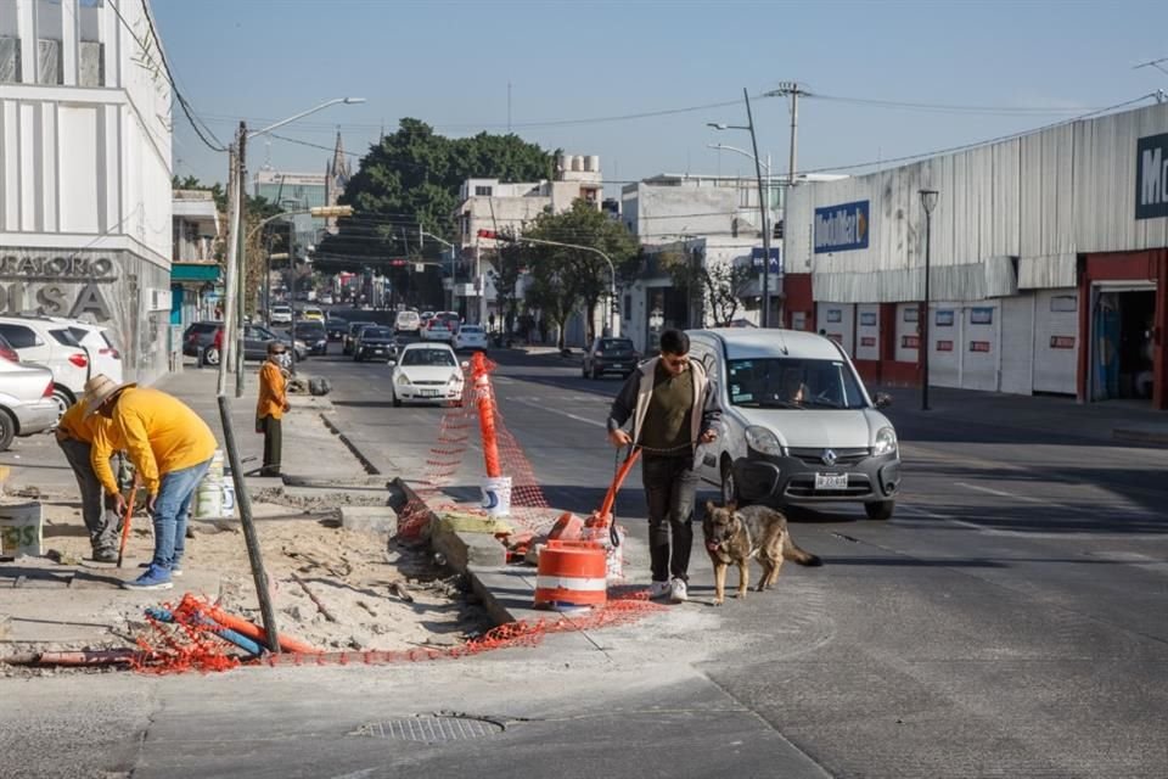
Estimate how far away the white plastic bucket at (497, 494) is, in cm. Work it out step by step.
Endpoints: (499, 476), (499, 517)
Actual size ≈ 37.9 cm
Size in the image = 517 − 476 = 41 px
Focal length ≈ 1580 px
Distance from the camera = focal length × actual size / size in the image = 1580 × 37.9 / 41 = 1460.5 cm
